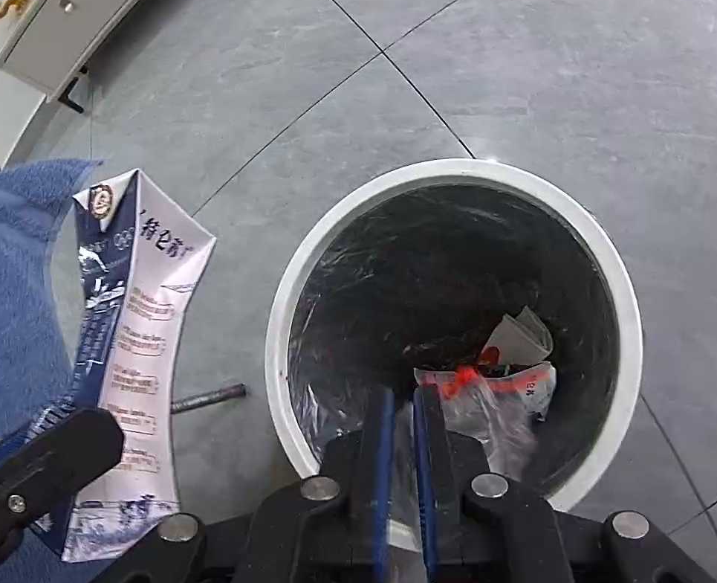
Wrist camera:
Prompt: Find the bin. Give the pixel, then the depth in metres.
Response: (x=616, y=269), 0.23 m

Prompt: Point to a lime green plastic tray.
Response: not found

Prompt: I need to know which is nearer the camera, pixel (x=634, y=420) or pixel (x=226, y=331).
Response: pixel (x=634, y=420)

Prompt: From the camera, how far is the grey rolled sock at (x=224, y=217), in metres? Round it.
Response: not in the image

